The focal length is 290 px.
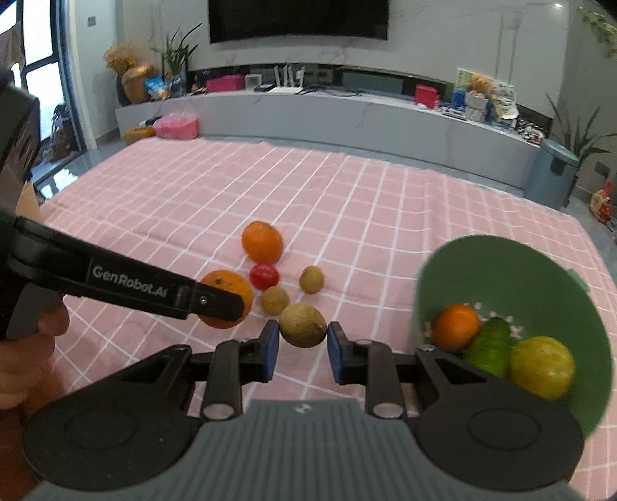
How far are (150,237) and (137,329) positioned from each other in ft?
0.493

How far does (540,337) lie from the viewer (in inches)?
6.68

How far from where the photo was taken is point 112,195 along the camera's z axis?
44.4cm

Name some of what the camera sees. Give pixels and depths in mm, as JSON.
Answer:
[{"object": "green bowl", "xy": [501, 269], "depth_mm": 227}, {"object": "longan", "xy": [303, 325], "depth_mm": 138}]

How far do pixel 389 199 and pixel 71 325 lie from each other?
0.456 meters

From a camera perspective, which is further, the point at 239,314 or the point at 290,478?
the point at 239,314

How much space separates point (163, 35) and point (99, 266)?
256.5cm

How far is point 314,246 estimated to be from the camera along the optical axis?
333mm

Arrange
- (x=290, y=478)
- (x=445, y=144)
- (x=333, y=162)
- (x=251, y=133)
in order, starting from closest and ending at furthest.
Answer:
(x=290, y=478) → (x=333, y=162) → (x=445, y=144) → (x=251, y=133)

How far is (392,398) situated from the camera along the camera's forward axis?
0.200 feet

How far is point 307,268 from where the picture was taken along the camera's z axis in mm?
276

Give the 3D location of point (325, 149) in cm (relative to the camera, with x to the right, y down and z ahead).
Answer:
(11.4, -65.1, 161.6)

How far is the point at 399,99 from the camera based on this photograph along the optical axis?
152.9 centimetres

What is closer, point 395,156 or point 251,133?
point 395,156

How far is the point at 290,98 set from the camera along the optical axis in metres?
1.531

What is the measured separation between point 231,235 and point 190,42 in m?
2.204

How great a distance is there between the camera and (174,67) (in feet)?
5.517

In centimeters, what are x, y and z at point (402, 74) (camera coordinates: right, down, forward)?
(59.7, -114.2, 144.6)
